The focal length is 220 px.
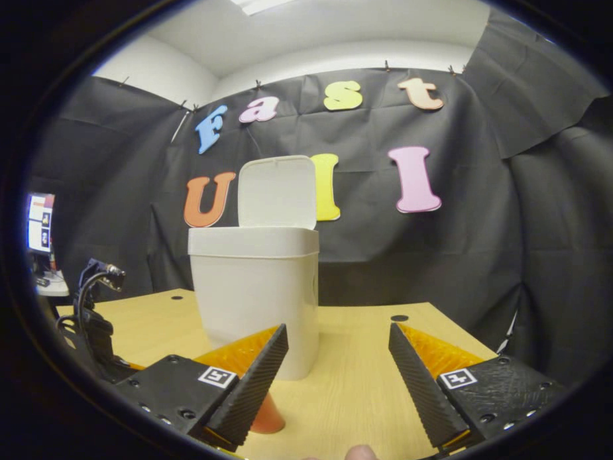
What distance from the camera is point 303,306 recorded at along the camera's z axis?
1.000ft

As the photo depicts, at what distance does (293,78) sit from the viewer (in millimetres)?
983

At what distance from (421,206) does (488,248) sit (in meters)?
0.333

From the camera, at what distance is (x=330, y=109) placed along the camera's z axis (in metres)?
0.877

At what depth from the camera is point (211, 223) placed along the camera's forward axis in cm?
96.1

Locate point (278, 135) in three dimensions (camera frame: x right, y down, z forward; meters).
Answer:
(-0.152, -0.516, 0.929)

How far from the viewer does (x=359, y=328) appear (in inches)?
20.10

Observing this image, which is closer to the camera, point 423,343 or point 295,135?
point 423,343

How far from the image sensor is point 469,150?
24.03 inches

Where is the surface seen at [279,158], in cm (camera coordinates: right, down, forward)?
(-7.1, -19.6, 48.8)

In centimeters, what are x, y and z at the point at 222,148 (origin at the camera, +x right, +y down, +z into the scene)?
(-48.4, -50.7, 102.6)

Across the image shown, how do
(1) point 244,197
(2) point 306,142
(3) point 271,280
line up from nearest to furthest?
1. (3) point 271,280
2. (1) point 244,197
3. (2) point 306,142

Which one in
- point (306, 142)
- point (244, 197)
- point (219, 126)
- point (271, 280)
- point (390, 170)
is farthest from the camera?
point (219, 126)

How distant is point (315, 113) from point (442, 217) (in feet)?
2.620

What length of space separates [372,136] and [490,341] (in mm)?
1159

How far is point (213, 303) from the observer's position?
0.291 m

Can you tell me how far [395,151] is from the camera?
28.70 inches

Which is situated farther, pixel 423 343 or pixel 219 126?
pixel 219 126

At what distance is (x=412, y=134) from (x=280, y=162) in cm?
60.9

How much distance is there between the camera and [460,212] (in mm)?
621

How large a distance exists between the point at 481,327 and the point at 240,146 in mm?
1472

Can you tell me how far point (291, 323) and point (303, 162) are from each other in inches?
15.20

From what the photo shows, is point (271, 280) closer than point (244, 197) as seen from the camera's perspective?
Yes
